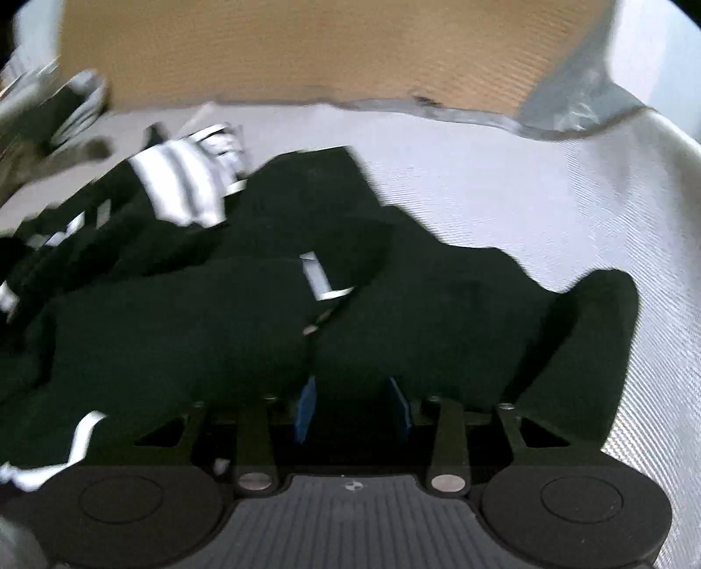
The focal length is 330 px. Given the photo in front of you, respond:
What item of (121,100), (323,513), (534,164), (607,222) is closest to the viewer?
(323,513)

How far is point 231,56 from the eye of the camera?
1.224ft

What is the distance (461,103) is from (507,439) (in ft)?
1.45

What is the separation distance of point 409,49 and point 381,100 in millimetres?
95

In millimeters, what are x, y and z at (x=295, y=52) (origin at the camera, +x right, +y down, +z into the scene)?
(-86, -373, 361)

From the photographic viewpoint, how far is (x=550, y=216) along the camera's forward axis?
0.24 metres

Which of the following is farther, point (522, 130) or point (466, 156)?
point (522, 130)

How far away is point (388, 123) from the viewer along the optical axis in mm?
321

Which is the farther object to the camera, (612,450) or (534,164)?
(534,164)

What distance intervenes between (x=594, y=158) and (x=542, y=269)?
243 mm

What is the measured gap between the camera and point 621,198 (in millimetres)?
247

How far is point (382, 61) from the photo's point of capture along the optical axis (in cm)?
35.3

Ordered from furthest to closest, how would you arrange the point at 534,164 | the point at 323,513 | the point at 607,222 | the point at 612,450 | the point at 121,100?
the point at 121,100 > the point at 534,164 > the point at 607,222 > the point at 612,450 > the point at 323,513

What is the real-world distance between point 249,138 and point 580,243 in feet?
1.09

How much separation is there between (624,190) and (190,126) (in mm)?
509

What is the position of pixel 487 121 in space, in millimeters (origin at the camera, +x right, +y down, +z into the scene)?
(173, -244, 350)

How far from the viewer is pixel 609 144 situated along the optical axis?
0.28 metres

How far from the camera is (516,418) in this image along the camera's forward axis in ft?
0.26

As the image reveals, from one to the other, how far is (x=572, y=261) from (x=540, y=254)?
0.03m

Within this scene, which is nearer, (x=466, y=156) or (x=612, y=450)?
(x=612, y=450)

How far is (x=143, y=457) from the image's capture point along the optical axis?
0.180 feet

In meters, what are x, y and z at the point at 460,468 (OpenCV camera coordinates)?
(0.021, 0.032, 0.058)

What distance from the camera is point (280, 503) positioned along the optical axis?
49 mm
